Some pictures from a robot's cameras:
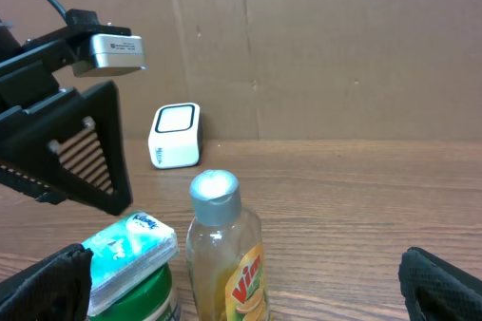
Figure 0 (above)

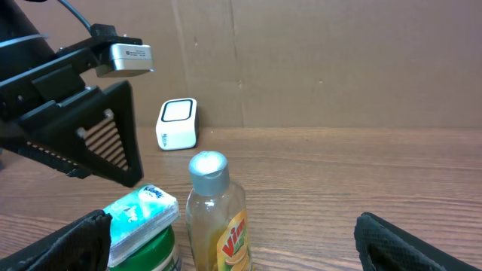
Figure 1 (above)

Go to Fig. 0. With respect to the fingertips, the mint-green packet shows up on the left side of the frame.
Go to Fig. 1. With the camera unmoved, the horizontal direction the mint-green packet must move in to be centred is right.
